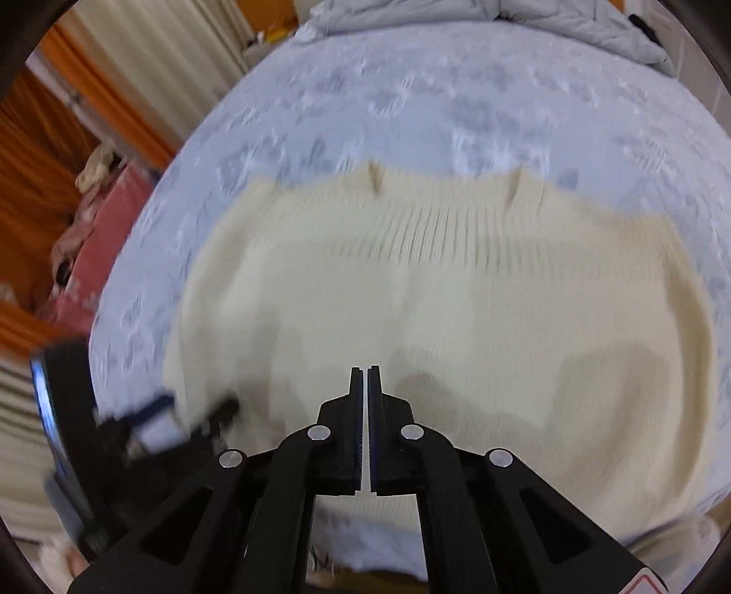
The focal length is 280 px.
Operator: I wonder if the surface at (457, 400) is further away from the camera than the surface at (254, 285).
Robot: no
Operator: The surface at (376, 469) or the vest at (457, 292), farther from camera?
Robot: the vest at (457, 292)
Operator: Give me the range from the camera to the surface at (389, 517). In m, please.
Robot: 0.155 meters
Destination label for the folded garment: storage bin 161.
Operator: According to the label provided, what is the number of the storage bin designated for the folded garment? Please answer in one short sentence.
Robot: The folded garment is designated for storage bin 161.
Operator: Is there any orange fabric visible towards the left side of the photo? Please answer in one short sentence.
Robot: Yes, orange fabric is visible towards the left side.
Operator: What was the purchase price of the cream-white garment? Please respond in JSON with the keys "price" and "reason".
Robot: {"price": null, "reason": "The purchase price cannot be determined from the photo."}
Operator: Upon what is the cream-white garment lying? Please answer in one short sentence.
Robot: The cream-white garment is lying on a pale blue patterned fabric.
